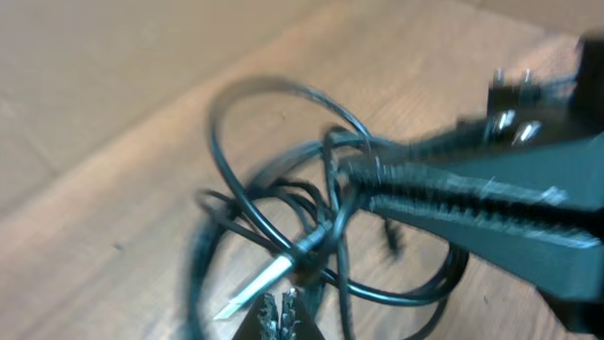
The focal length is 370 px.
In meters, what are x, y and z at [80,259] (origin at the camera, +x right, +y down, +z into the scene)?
(-0.250, 0.101, 0.403)

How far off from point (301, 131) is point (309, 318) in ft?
1.513

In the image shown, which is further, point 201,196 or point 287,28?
point 287,28

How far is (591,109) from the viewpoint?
0.116 meters

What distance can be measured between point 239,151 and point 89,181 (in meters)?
0.200

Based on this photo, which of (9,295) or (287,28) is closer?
(9,295)

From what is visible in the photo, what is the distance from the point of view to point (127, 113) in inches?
20.53

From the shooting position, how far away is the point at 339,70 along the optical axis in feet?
2.031

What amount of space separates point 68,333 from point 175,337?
0.110 m

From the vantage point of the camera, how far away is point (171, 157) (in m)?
0.500

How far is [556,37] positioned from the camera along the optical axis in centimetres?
67.2

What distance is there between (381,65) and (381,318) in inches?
16.34

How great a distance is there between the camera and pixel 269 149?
0.509 m

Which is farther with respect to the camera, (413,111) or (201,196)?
(413,111)

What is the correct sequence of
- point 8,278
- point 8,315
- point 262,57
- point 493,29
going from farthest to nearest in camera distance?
point 493,29 → point 262,57 → point 8,278 → point 8,315

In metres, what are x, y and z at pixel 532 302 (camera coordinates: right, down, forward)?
(0.230, 0.133, 0.377)

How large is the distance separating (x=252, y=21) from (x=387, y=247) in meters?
0.442

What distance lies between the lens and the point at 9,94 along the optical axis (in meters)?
0.394

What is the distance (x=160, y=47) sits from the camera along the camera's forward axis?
51.7 centimetres

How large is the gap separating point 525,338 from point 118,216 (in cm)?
45.5

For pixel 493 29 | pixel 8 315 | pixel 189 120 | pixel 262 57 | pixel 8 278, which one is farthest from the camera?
pixel 493 29

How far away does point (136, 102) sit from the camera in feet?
1.725

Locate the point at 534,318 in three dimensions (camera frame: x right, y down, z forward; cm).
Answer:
(22.7, 14.5, 36.7)
